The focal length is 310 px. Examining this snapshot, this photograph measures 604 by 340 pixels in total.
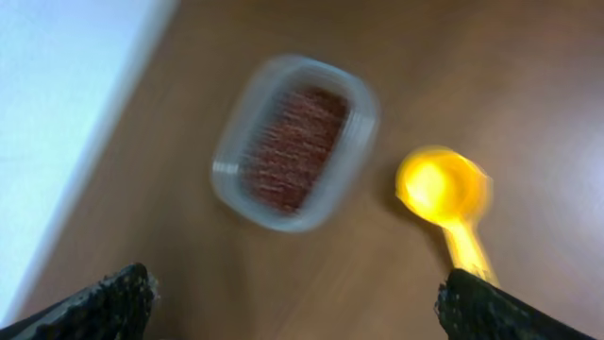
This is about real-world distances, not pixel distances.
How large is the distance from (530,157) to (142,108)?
511 millimetres

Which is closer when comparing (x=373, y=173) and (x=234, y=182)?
(x=234, y=182)

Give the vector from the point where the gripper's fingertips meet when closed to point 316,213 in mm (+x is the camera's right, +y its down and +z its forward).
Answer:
(16, 5, 180)

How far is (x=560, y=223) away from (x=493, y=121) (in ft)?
0.35

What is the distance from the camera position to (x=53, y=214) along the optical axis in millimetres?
496

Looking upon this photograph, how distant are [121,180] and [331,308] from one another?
368mm

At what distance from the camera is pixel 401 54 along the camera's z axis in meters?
0.34

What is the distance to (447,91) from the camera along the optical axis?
1.041ft

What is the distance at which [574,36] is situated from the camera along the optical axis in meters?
0.28

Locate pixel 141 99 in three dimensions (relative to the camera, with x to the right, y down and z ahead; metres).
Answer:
(-0.252, -0.111, 0.485)

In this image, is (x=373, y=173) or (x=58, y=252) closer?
(x=373, y=173)

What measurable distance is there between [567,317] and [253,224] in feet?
1.03

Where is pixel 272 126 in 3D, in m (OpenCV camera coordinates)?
(-0.030, -0.048, 0.340)

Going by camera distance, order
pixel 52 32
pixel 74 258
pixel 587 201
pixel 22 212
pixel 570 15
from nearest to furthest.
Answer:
pixel 587 201 < pixel 570 15 < pixel 52 32 < pixel 22 212 < pixel 74 258

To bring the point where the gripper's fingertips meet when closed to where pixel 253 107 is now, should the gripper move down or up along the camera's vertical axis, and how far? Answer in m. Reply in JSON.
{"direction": "up", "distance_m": 0.098}

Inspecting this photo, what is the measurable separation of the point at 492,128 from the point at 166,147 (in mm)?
412

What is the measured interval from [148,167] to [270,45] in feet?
0.82

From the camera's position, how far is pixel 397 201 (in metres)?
0.32

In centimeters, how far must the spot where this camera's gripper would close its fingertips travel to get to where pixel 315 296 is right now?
26.3

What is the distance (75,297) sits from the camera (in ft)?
0.23

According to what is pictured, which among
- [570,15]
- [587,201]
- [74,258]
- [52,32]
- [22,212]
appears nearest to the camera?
[587,201]

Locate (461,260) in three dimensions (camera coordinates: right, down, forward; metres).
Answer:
(0.154, 0.086, 0.290)

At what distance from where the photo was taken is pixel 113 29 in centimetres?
44.5

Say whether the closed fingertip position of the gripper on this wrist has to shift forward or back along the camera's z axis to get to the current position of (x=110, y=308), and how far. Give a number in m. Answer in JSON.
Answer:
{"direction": "back", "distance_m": 0.019}

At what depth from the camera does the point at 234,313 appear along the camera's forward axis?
0.37 m

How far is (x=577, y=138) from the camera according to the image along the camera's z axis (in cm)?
27.2

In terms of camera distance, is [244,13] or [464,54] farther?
[244,13]
